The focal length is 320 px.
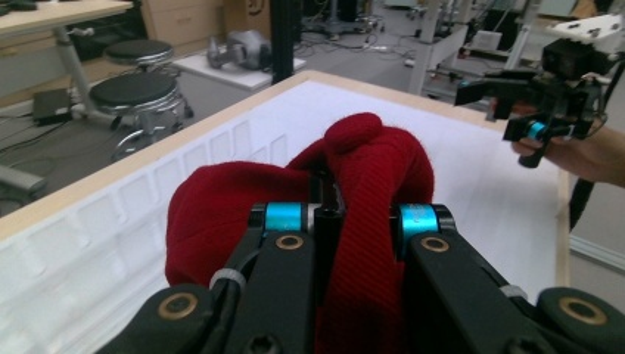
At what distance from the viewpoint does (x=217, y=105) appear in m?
2.069

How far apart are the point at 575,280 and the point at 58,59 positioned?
2449 mm

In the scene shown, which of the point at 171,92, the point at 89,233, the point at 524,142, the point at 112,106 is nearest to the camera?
the point at 89,233

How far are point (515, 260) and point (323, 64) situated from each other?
2.593 metres

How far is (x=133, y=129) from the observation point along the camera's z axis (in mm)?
1752

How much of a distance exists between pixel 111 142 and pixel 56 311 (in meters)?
1.711

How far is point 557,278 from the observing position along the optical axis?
1.066 feet

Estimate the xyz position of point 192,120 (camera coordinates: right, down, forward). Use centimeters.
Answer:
(-71.4, -33.7, 189.3)

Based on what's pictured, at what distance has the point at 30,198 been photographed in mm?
1315

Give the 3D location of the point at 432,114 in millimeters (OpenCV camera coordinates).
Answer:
(231, -121, 616)

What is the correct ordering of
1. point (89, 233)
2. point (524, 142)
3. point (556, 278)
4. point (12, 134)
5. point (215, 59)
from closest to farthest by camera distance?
point (89, 233)
point (556, 278)
point (524, 142)
point (12, 134)
point (215, 59)

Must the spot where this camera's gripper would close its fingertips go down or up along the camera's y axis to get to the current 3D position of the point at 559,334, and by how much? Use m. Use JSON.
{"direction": "down", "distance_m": 0.018}

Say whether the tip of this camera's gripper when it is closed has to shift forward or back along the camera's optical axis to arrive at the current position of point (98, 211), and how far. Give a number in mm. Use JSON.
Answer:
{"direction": "forward", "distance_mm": 185}

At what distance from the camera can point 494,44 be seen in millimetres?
2821

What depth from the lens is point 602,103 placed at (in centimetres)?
32.5

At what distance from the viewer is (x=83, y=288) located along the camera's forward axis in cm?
25.2

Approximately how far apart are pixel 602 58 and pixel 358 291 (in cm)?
39.5

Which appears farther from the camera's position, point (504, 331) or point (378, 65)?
point (378, 65)

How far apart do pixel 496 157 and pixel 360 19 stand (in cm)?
356.8

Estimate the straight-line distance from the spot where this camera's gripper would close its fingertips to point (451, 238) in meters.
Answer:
0.046

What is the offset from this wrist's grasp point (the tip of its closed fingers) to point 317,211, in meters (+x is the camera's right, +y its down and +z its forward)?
(-0.008, 0.002, -0.026)

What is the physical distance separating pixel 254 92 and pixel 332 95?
1683mm

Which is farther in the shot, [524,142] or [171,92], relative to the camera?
[171,92]

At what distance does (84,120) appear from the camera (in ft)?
6.124

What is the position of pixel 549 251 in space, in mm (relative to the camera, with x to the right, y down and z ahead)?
(263, 83, 353)

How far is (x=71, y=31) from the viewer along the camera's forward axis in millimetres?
1639

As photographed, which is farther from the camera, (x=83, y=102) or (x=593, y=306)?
(x=83, y=102)
